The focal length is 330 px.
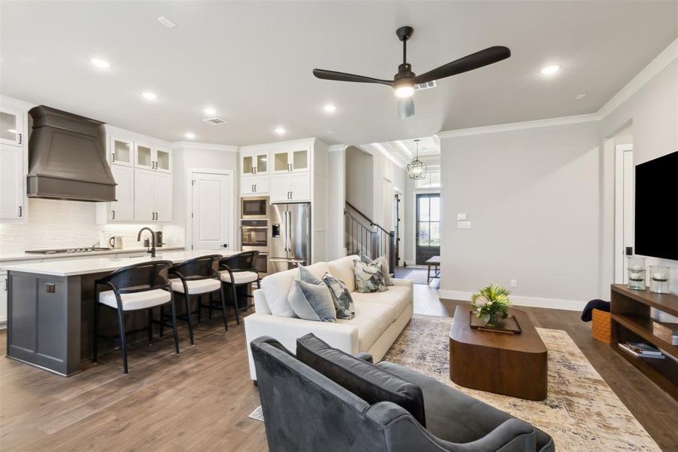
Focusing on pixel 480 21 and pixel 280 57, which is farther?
pixel 280 57

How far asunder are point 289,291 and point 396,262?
7265 millimetres

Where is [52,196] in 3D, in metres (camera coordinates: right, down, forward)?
(-3.91, -0.41, 4.47)

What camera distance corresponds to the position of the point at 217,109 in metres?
4.56

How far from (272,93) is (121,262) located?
8.30ft

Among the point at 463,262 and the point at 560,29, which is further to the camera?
the point at 463,262

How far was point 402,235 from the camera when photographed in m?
10.4

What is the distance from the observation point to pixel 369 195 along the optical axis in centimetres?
799

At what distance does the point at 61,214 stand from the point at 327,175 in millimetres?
4440

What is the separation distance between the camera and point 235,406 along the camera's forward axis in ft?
7.56

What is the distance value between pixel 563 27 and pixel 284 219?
4.78 m

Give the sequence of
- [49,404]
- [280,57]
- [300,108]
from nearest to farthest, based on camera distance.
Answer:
[49,404] < [280,57] < [300,108]

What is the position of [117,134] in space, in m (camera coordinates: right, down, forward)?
(-3.67, -1.51, 5.41)

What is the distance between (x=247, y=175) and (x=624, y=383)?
6213 mm

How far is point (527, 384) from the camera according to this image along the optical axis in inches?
92.1

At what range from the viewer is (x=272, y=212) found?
6336 mm

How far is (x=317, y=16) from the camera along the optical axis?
8.30 ft

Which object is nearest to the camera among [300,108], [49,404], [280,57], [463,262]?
[49,404]

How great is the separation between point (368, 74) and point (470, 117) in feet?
7.01

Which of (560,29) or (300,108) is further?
(300,108)

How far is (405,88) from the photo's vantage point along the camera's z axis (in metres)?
2.72

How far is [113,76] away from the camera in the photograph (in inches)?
139

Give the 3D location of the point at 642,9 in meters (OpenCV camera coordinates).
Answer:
(2.27, -1.62, 2.45)
